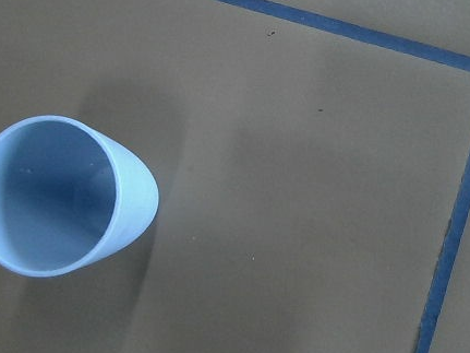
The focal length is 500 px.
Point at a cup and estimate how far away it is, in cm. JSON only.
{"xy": [62, 197], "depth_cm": 32.9}
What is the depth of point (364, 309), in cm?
33.1
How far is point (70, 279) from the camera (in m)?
0.346
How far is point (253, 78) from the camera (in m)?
0.351
